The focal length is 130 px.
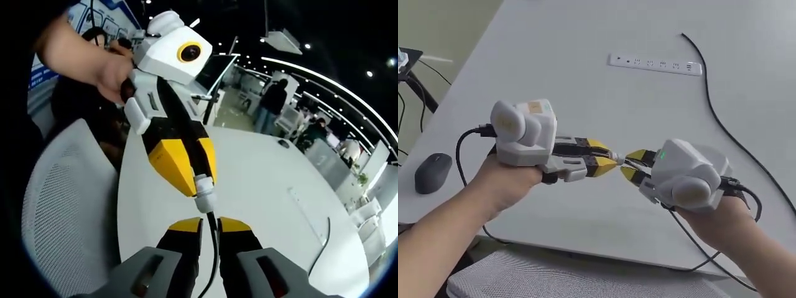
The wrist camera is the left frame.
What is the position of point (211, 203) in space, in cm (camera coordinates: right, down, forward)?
(0.5, 4.0, 10.1)

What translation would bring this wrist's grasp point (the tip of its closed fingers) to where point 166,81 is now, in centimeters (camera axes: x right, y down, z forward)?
(-5.1, -15.0, 1.1)

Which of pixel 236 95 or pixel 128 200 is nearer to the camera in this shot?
pixel 128 200

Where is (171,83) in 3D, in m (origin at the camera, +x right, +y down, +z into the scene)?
(-0.042, -0.088, 0.142)

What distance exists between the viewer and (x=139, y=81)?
102 mm

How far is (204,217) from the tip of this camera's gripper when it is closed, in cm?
17.1

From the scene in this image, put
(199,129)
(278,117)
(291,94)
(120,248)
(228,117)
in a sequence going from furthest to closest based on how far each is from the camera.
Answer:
(291,94)
(228,117)
(278,117)
(120,248)
(199,129)

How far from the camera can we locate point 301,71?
310.5 centimetres

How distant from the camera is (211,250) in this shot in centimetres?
21.5

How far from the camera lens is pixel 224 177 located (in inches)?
15.85

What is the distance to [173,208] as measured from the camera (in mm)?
269

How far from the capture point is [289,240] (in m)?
0.26

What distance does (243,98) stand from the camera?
4237 millimetres

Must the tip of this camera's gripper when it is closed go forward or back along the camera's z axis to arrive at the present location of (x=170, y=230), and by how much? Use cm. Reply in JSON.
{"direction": "back", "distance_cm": 5.0}

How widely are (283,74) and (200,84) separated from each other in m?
5.36

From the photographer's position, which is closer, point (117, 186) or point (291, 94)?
point (117, 186)

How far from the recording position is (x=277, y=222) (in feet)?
1.00

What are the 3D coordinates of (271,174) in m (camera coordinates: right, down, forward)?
(0.276, 0.086, 0.495)

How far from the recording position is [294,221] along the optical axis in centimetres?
32.0

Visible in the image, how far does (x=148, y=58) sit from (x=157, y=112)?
5.8 cm

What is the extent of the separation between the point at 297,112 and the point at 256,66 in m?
3.65

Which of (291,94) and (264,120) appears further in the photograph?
(291,94)

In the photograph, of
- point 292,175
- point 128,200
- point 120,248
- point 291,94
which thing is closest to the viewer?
point 120,248

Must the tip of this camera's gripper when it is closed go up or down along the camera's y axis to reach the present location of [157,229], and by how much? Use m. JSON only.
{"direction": "down", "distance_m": 0.089}

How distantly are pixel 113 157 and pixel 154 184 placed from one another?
0.45 meters

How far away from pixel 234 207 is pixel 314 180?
0.66 m

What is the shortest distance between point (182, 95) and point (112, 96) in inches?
3.95
